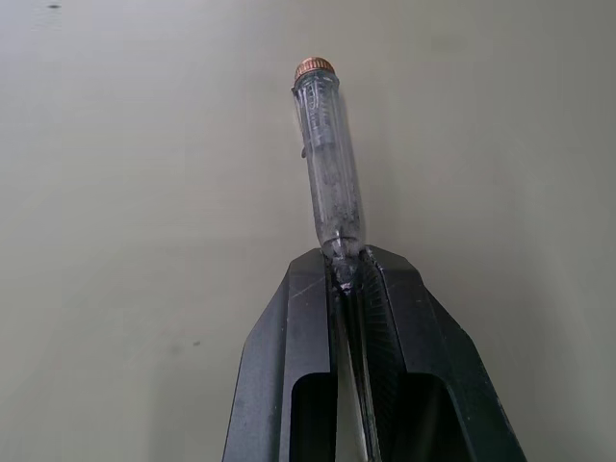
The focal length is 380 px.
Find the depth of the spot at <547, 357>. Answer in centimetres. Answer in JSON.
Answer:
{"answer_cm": 9.3}
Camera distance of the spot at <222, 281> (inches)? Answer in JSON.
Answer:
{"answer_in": 3.8}
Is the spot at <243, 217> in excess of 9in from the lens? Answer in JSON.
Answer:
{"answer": false}
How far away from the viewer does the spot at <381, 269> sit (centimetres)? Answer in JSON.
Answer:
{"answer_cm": 7.9}
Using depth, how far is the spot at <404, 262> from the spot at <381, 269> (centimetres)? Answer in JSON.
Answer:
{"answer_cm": 0.7}
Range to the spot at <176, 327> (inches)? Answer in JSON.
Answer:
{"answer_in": 3.5}
